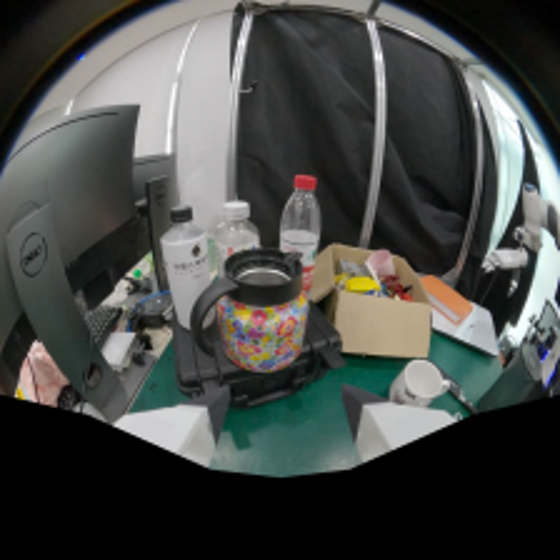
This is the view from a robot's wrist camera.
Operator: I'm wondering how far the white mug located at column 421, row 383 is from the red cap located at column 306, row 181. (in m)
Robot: Just about 0.43 meters.
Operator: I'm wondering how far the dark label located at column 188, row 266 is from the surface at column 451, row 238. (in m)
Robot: Just about 0.93 meters.
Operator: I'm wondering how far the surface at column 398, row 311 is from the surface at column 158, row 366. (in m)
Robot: Just about 0.53 meters.
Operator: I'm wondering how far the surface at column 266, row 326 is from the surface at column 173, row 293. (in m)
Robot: Just about 0.16 meters.
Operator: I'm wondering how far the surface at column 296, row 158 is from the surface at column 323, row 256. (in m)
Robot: Just about 0.36 meters.
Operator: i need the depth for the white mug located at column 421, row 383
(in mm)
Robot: About 332 millimeters from the camera.
